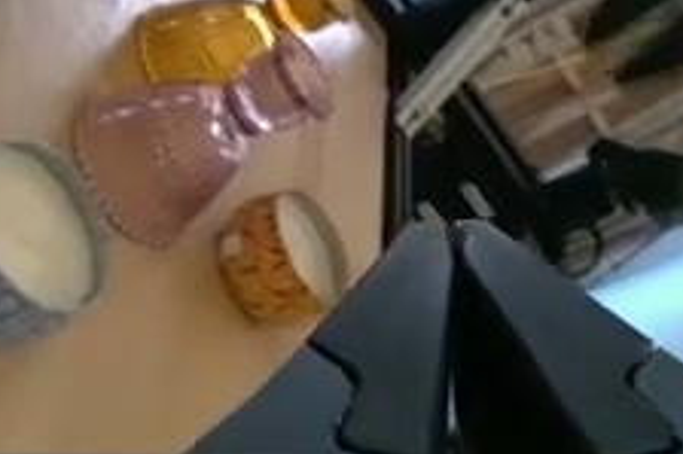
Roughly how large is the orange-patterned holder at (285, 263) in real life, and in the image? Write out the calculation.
Actual size: about 5.5 cm
Edge pixels: (261, 200), (301, 318)
Apparent size = sqrt((301 - 261)^2 + (318 - 200)^2) = 125 px
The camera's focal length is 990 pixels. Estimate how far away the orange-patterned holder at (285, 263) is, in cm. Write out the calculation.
Distance from the camera = focal length * actual size / apparent size = 990 * 5.5 / 125 = 43.6 cm
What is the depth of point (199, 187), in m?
0.398
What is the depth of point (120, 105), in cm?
40.1
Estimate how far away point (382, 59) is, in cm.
79.7
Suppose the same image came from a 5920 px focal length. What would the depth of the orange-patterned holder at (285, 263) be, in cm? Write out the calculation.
Distance from the camera = focal length * actual size / apparent size = 5920 * 5.5 / 125 = 260.5 cm
